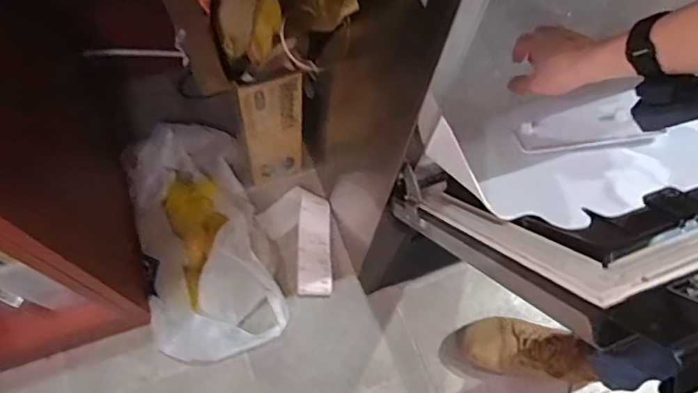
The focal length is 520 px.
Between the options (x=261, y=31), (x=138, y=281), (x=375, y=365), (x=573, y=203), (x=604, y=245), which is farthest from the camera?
(x=375, y=365)

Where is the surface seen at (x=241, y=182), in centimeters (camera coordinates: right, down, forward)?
(-20.6, -2.7, 98.5)

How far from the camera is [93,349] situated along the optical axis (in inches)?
33.49

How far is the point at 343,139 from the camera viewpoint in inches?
39.18

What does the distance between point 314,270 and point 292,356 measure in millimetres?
154

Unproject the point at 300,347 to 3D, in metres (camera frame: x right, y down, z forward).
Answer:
(-0.085, 0.264, 0.905)

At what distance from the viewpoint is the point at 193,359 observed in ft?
2.71

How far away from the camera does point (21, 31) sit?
85.5 centimetres

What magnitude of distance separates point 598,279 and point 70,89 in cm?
90.1

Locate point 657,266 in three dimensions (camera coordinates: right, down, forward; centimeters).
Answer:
(19.0, 4.3, 31.8)

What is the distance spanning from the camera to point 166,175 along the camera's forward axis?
0.93 metres

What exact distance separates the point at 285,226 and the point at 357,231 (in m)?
0.14

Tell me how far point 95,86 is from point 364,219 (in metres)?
0.55

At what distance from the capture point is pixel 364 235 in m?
0.99

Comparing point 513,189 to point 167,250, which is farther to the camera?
point 167,250

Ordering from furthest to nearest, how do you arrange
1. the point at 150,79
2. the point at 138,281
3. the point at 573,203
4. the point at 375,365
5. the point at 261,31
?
the point at 150,79
the point at 375,365
the point at 138,281
the point at 261,31
the point at 573,203

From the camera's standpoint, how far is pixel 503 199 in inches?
17.61

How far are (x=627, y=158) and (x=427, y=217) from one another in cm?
19.2

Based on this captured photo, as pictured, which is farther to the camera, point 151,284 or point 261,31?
point 151,284

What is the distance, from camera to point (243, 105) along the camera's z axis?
2.471ft

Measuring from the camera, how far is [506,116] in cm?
59.8

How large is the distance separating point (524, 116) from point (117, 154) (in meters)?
0.72

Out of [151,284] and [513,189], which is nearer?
[513,189]
